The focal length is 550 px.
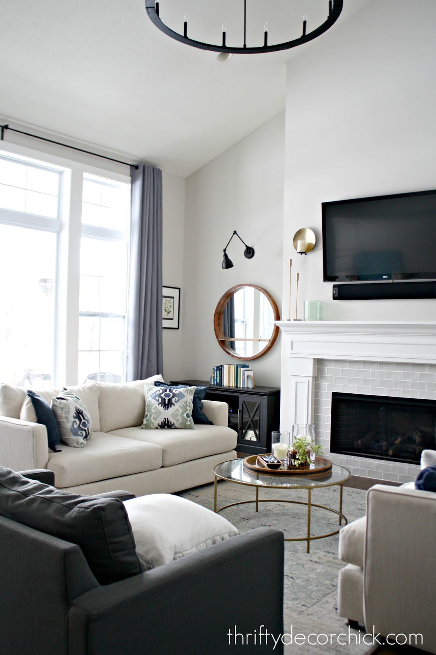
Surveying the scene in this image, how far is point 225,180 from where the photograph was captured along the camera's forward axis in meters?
6.02

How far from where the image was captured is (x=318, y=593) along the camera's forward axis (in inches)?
96.0

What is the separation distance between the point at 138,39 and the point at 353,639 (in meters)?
4.12

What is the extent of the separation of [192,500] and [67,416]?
1030 millimetres

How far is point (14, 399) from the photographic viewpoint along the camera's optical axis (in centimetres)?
345

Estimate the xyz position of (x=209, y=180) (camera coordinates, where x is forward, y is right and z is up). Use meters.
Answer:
(6.17, -0.10, 1.66)

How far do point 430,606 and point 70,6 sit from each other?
4.08m

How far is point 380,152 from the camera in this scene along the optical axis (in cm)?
443

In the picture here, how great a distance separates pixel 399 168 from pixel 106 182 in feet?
9.40

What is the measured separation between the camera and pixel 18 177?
482 cm

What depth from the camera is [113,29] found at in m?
4.02

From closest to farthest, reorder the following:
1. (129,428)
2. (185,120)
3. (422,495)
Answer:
(422,495) < (129,428) < (185,120)

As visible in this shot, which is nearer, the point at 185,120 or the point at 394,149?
the point at 394,149

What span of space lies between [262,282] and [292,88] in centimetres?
184

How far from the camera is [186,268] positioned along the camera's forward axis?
636 cm

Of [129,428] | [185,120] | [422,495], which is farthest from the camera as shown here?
[185,120]

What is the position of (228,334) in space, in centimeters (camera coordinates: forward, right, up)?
(591, 11, -7)

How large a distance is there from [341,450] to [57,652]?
12.4ft

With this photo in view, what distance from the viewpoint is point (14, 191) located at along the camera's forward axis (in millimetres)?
4801

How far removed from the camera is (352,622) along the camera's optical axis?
215 cm

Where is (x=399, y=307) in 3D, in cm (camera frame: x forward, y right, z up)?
(432, 144, 16)

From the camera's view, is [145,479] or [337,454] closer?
[145,479]

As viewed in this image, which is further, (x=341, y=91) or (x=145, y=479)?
(x=341, y=91)
